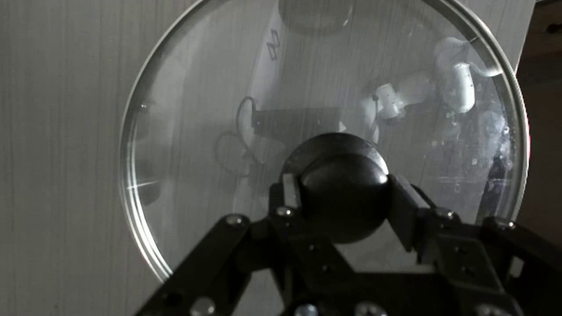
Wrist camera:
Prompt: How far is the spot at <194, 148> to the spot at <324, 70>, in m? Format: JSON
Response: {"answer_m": 0.101}

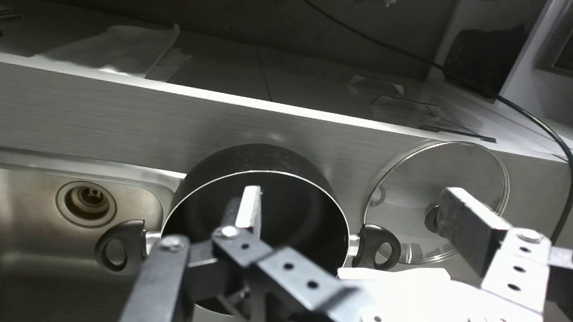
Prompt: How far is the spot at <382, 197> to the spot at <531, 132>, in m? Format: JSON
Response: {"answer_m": 0.351}

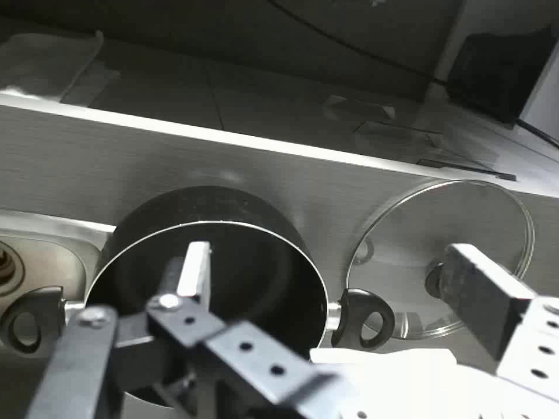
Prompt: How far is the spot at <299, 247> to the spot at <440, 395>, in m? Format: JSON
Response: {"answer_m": 0.303}

